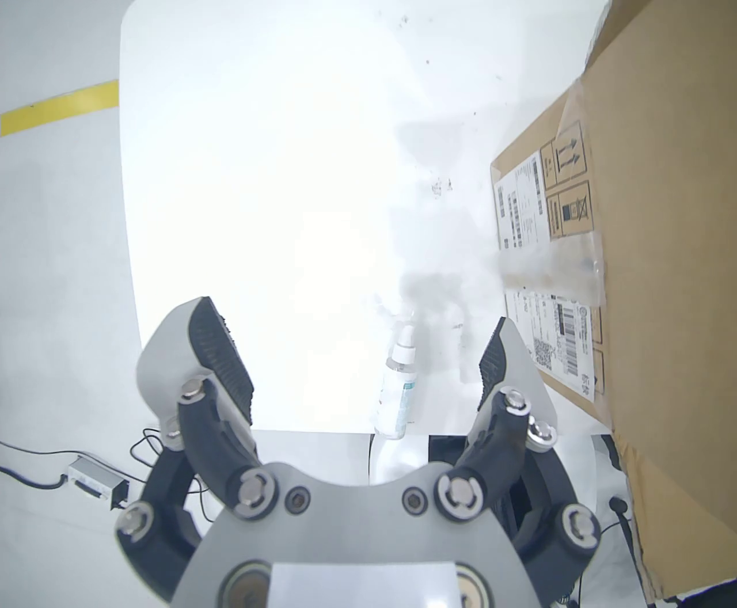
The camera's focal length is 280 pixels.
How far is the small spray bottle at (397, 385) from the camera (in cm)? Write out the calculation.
Physical span ≈ 14.1 cm
Opposite edges: (385, 438), (412, 324)
Apparent span = sqrt((412 - 385)^2 + (438 - 324)^2) = 117 px
Depth = focal length * physical span / apparent span = 280 * 14.1 / 117 = 33.7 cm
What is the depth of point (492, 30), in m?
0.283
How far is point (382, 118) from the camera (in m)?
0.308
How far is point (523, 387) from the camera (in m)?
0.087
